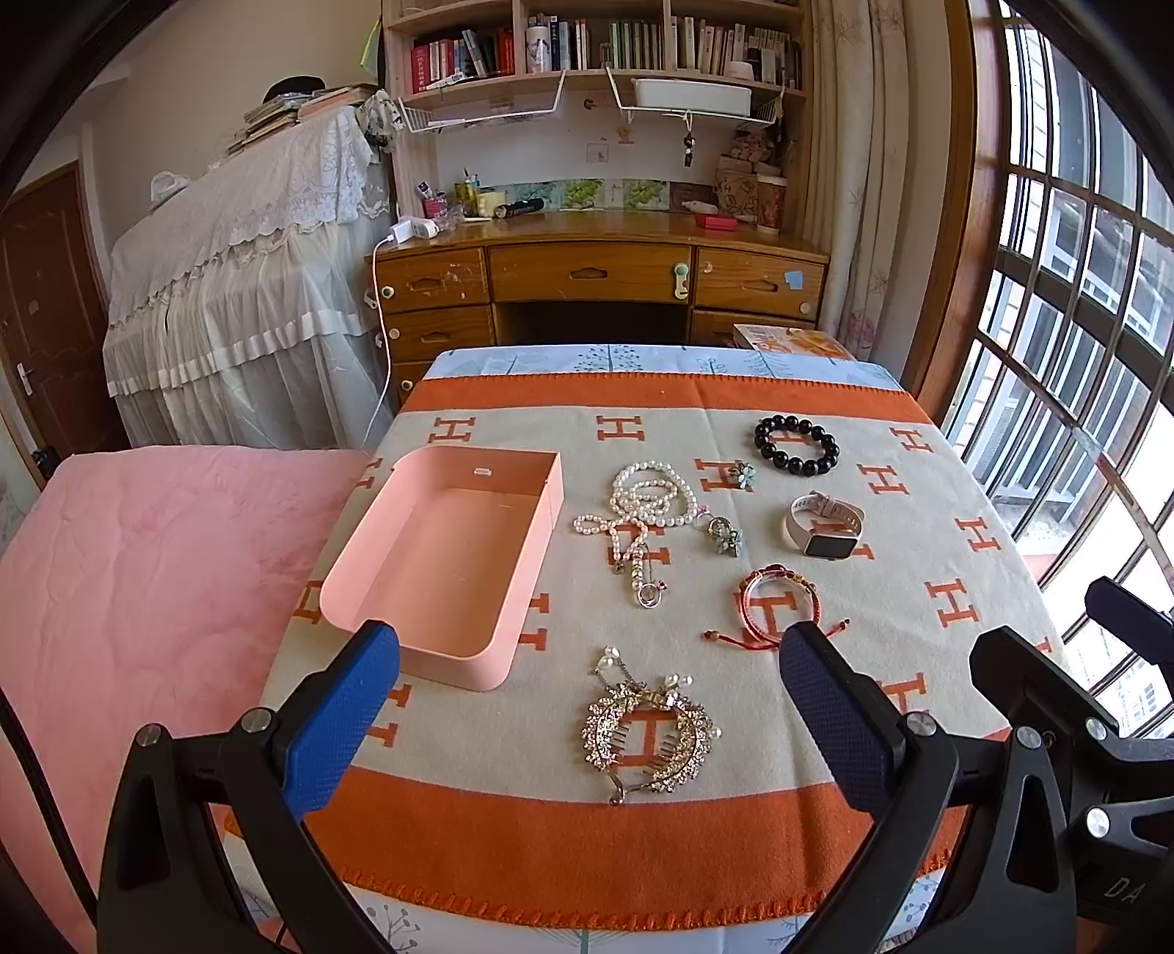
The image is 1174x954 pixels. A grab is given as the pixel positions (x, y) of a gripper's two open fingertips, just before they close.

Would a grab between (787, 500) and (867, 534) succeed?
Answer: Yes

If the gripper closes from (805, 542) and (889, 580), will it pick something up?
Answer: No

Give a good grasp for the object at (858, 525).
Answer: [[776, 507], [865, 552]]

